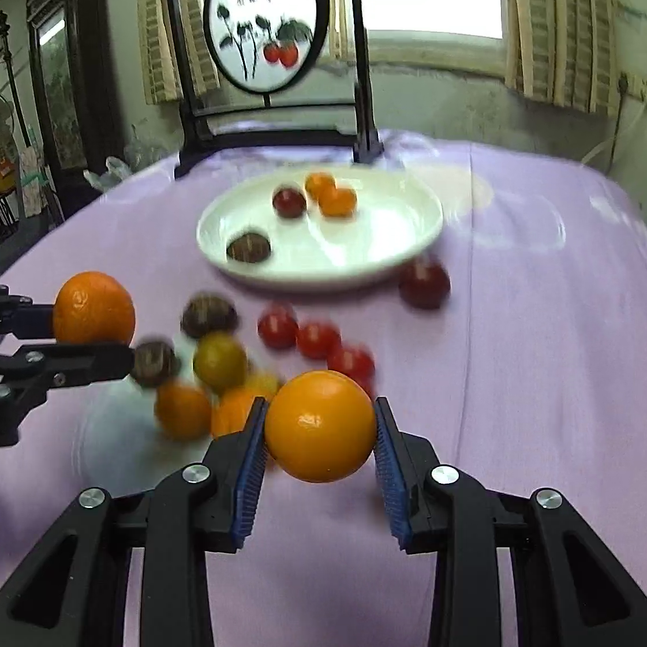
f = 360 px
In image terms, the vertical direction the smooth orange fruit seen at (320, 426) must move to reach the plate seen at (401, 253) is up.
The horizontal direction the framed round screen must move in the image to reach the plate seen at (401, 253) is right.
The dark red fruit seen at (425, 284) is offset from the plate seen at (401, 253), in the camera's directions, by 16 mm to the right, 26 mm down and 13 mm back.
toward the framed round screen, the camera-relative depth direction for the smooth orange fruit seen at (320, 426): farther
